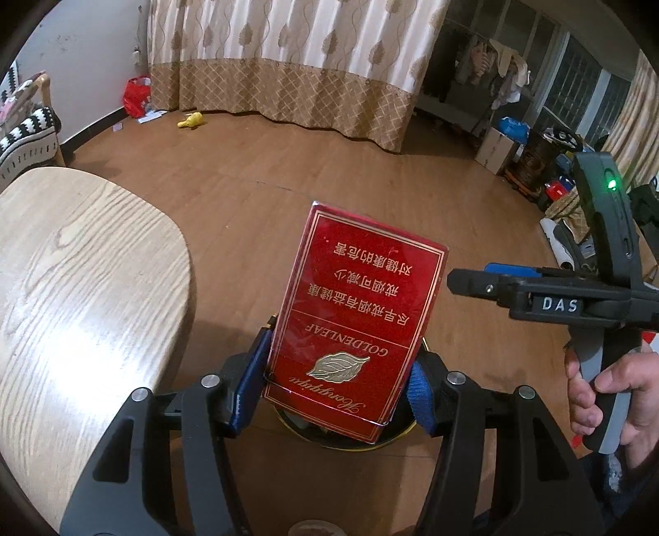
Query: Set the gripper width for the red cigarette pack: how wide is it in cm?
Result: 5.5 centimeters
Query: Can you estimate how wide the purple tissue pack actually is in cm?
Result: I don't see any purple tissue pack in this image.
